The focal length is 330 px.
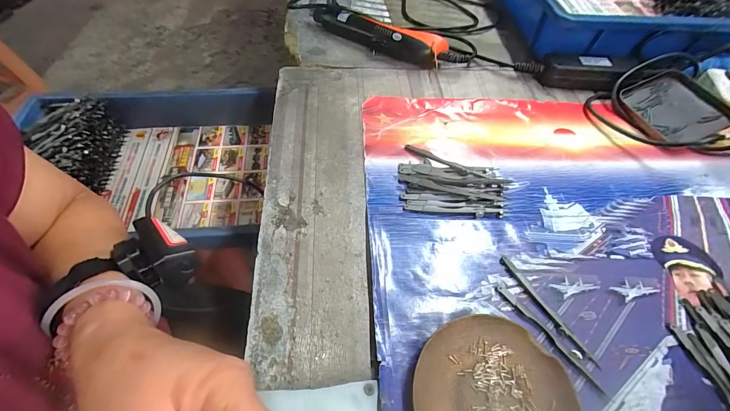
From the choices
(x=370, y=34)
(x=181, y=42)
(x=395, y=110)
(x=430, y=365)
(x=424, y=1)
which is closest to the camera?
(x=430, y=365)

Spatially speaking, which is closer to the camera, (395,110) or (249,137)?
(395,110)

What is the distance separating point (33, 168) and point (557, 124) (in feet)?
1.75

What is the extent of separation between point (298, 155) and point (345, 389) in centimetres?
23.5

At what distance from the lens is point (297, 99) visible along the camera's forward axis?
16.65 inches

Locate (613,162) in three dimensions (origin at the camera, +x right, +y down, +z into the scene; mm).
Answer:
(288, -50, 389)

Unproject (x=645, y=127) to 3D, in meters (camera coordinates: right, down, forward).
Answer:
(0.346, -0.096, 0.414)

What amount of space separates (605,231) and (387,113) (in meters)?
0.27

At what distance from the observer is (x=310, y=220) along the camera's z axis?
1.069ft

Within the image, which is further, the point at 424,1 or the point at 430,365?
the point at 424,1

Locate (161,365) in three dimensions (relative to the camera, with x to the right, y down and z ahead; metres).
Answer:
(-0.103, 0.081, 0.169)

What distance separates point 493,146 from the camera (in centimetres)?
39.6

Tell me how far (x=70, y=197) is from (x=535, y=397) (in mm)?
414

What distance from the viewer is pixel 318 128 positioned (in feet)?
1.31

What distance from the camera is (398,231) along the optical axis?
1.052 feet

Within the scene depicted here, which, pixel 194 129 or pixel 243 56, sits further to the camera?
pixel 243 56

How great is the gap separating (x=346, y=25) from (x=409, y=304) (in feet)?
1.35

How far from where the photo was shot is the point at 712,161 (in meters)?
0.40

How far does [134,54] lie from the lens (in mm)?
1591

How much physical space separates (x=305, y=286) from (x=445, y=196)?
0.17 meters

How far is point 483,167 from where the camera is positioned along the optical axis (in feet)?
1.21

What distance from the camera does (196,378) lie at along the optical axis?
0.17 m

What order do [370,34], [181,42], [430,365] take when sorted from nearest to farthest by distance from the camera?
[430,365]
[370,34]
[181,42]
